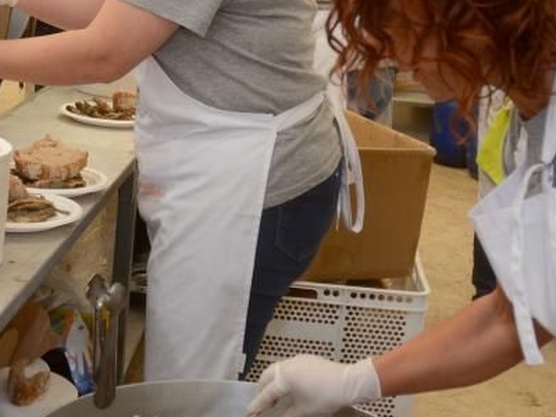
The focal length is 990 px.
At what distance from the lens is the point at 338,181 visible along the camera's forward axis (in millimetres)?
2434

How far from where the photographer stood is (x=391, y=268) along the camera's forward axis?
128 inches

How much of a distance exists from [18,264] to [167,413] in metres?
0.39

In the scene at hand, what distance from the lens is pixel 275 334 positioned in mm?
3020

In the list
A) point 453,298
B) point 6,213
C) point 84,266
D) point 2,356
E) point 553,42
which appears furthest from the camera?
point 453,298

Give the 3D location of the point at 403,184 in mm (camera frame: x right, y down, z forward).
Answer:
(387, -79, 3216)

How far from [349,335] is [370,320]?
0.25 ft

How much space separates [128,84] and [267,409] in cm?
249

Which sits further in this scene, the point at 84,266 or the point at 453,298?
the point at 453,298

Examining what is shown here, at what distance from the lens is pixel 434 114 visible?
8034mm

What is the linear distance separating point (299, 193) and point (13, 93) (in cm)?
670

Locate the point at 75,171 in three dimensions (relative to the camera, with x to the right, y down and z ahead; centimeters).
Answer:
(-48, -9, 230)

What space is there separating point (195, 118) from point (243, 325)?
1.59 feet

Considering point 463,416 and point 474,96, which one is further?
point 463,416

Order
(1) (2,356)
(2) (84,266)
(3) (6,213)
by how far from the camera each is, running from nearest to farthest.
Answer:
(3) (6,213), (1) (2,356), (2) (84,266)

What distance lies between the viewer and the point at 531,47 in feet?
3.51

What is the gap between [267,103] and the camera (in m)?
2.12

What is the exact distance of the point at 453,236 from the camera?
5960mm

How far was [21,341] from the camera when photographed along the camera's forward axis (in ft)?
7.13

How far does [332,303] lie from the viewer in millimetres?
3022

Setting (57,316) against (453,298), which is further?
(453,298)

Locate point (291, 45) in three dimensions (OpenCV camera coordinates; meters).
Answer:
(0.03, -0.34, 2.10)

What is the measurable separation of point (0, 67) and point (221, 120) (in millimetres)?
476
